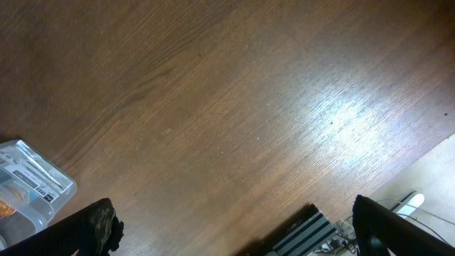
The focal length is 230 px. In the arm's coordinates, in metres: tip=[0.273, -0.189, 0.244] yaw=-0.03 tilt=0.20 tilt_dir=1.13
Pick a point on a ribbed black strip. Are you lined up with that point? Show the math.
Ribbed black strip: at (306, 231)
Spot straight below the gripper: (212, 109)
Error right in the image ≈ 0.155 m
Error up in the image ≈ -0.208 m
Image right, in the arm's axes = (cos(yaw), sin(yaw)) = (cos(-0.03), sin(-0.03)) = (1.000, -0.030)
Image up, in the arm's axes = (-sin(yaw), cos(yaw)) = (0.030, 1.000)
Move = error right · image right + error up · image up = 0.155 · (1.000, -0.030) + (-0.208) · (0.030, 1.000) = (0.149, -0.213) m
New position = tip + move = (0.273, -0.189) + (0.149, -0.213) = (0.422, -0.402) m
Length of the move = √(0.149² + (-0.213)²) = 0.260 m
Lined up (within 0.02 m)? 0.260 ≥ 0.02, so no
